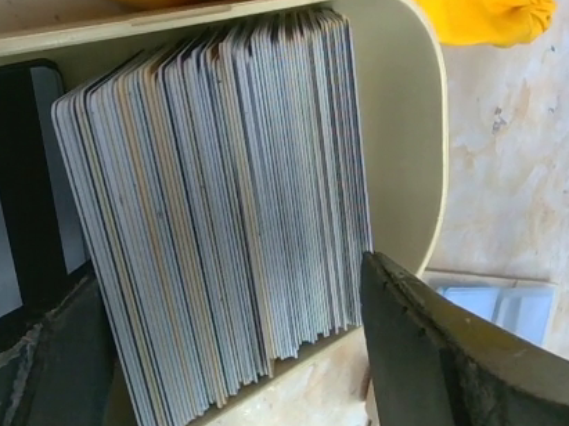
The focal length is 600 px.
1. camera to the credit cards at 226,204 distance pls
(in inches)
approx. 5.5 in
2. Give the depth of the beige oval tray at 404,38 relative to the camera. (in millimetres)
approx. 184 mm
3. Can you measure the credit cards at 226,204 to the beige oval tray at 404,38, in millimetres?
approx. 84 mm
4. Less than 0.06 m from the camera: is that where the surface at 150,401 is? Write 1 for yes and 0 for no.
0
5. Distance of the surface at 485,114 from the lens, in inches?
approx. 11.6 in
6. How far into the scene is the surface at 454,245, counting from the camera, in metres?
approx. 0.301 m
